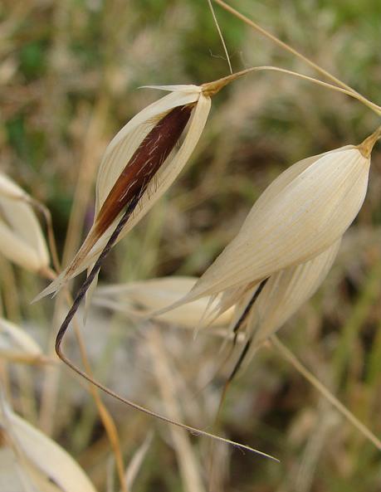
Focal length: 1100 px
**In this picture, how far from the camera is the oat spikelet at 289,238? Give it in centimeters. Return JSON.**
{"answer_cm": 10.2}

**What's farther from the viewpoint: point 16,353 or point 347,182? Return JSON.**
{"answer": "point 16,353"}

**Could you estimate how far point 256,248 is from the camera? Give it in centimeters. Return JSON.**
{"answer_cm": 10.3}

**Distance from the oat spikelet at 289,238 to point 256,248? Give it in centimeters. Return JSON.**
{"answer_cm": 0.3}

